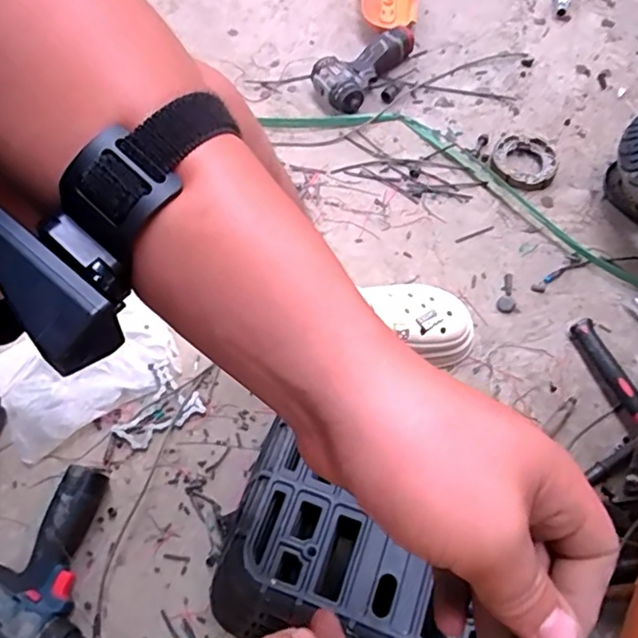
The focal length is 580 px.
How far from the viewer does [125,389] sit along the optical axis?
80.6 cm

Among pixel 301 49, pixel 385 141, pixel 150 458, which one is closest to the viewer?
pixel 150 458

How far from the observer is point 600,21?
1.14m

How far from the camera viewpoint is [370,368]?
19.6cm

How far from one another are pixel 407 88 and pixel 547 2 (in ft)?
1.26

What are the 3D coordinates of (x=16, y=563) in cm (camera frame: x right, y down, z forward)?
(-37.4, 30.2, 71.3)

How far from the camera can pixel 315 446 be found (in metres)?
0.21

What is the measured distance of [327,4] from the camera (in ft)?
3.98

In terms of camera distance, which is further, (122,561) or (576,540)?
(122,561)

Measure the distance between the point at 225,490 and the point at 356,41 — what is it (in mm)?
891

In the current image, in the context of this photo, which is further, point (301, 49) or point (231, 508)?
point (301, 49)

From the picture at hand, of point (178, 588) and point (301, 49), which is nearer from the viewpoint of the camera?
point (178, 588)

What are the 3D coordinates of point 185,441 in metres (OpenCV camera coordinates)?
(-0.179, 0.164, 0.772)

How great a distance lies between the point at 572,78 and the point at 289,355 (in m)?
1.09

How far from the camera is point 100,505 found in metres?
0.74

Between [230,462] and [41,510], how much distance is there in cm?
25.1

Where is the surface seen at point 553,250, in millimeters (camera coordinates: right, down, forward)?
(359, -106, 884)

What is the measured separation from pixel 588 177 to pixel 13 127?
0.93 m

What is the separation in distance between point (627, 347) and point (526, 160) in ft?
1.16

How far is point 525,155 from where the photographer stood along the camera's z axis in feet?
3.16

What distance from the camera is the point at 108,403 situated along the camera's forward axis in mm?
796

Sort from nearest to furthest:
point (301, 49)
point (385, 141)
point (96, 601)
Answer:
point (96, 601)
point (385, 141)
point (301, 49)

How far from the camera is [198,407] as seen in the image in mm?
791
